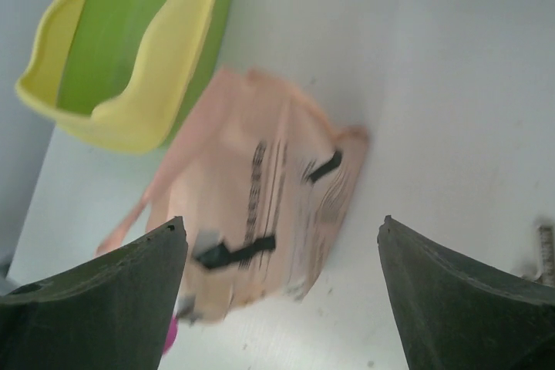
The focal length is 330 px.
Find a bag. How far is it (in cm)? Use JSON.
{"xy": [255, 177], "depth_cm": 28.2}
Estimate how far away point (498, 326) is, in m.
0.066
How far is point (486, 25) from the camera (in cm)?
40.9
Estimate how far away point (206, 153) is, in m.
0.245
